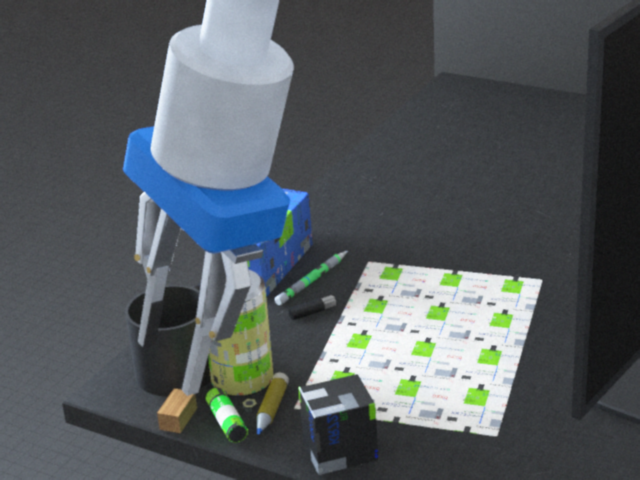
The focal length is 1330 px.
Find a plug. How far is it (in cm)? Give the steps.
Pixel: (311, 307)
Endpoints: (289, 315), (334, 299)
Apparent size = sqrt((334 - 289)^2 + (315 - 299)^2) = 48 px
Actual size: about 5.7 cm
Distance from the camera = focal length * actual size / apparent size = 1330 * 5.7 / 48 = 157.9 cm
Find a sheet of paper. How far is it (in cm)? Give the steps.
Pixel: (432, 344)
Endpoints: (333, 332), (519, 358)
Apparent size = sqrt((519 - 333)^2 + (358 - 332)^2) = 188 px
Actual size: about 20.8 cm
Distance from the camera = focal length * actual size / apparent size = 1330 * 20.8 / 188 = 147.1 cm
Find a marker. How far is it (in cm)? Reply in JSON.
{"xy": [271, 401], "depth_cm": 135.1}
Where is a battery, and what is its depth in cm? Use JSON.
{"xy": [226, 415], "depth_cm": 132.8}
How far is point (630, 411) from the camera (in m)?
1.313
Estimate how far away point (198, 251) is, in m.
3.222
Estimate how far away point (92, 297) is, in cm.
306.7
